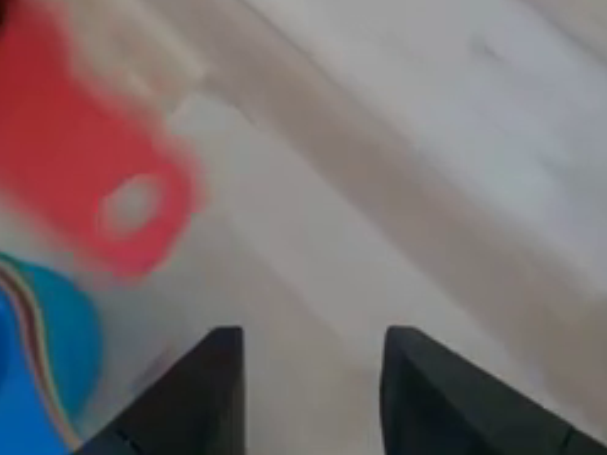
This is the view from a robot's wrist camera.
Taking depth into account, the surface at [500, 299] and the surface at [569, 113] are 8.1cm apart.
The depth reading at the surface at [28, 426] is 29.8cm.
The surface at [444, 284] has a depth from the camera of 33.3cm.
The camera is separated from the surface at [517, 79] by 34.1cm.
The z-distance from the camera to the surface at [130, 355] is 36.4cm.
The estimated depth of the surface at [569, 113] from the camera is 33.3cm.
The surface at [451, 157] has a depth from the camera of 34.2cm.
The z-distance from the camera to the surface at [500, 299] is 32.6cm.
